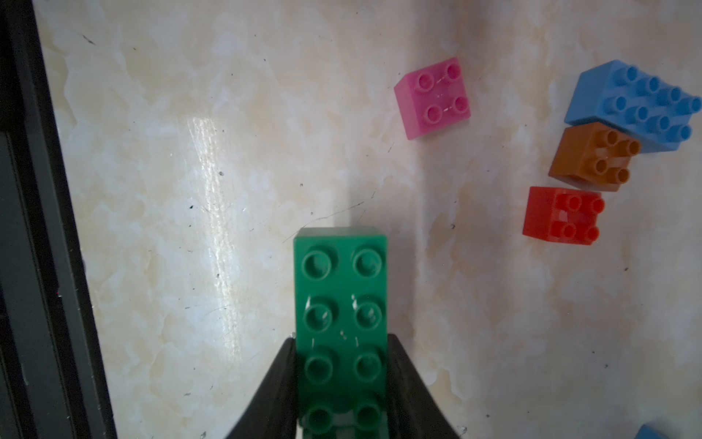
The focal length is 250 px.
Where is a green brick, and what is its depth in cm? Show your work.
Location: (340, 255)
Endpoints: (296, 333), (387, 331)
Size in the image = sqrt((387 - 296)^2 + (333 - 331)^2) = 91 px
Actual size: about 2.9 cm
Depth = focal length * actual size / size in the image = 250 * 2.9 / 91 = 8.0 cm
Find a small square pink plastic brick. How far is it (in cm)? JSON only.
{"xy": [430, 92], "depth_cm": 12.9}
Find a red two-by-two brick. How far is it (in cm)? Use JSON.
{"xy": [561, 211], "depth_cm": 14.9}
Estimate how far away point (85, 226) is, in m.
0.14
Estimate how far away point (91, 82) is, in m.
0.13
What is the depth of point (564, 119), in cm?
15.9
